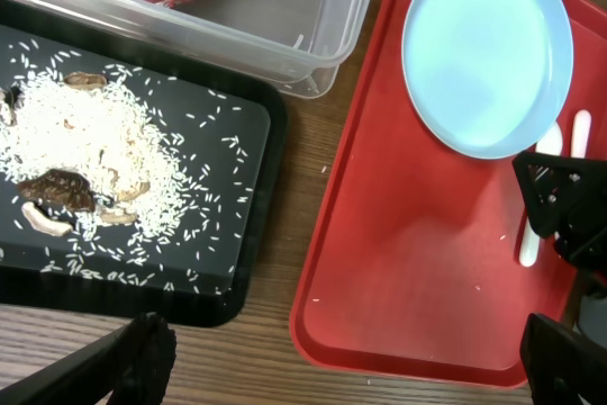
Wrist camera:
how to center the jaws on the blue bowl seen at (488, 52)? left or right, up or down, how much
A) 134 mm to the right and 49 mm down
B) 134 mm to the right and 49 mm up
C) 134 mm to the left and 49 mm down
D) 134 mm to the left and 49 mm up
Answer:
B) 134 mm to the right and 49 mm up
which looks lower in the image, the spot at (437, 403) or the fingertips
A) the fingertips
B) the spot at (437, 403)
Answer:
B) the spot at (437, 403)
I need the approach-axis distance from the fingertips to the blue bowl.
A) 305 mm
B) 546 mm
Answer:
A) 305 mm
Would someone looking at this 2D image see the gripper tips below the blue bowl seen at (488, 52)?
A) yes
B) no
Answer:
A) yes
